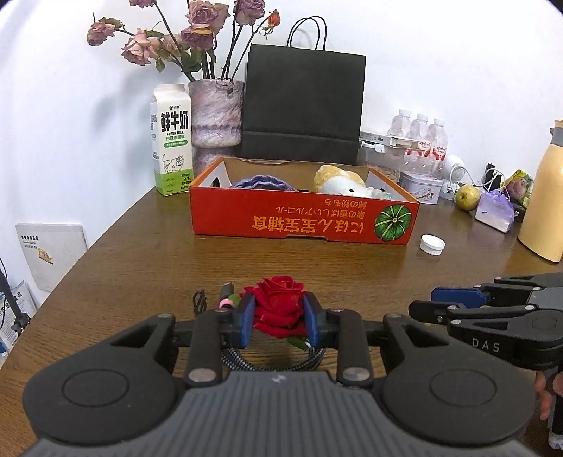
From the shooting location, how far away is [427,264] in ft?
1.064

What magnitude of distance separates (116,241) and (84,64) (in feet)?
2.006

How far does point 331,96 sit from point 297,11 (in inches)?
10.91

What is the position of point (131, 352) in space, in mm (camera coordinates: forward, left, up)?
(62, 43, -35)

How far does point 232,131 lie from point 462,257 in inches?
19.63

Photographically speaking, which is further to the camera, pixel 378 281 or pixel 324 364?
pixel 378 281

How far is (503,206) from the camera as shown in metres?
0.453

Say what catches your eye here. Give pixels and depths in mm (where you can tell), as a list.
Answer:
- yellow flask [544,197]
- purple cloth [260,183]
- plush toy [340,181]: 376 mm
- milk carton [171,141]: 466 mm
- open orange cardboard box [303,220]: 350 mm
- black paper bag [303,105]: 502 mm

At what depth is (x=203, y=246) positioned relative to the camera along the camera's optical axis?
33.4cm

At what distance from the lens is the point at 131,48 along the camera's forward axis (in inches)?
12.18

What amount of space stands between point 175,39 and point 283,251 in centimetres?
49.6

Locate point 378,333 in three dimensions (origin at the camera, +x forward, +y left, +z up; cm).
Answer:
(9.5, -4.0, -4.0)

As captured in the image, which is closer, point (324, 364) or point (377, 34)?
point (324, 364)

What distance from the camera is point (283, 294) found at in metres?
0.147

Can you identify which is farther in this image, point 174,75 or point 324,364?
point 174,75

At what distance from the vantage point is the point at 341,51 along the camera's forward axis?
1.759 feet

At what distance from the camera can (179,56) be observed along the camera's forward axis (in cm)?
43.2

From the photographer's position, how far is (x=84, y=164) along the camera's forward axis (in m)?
0.606
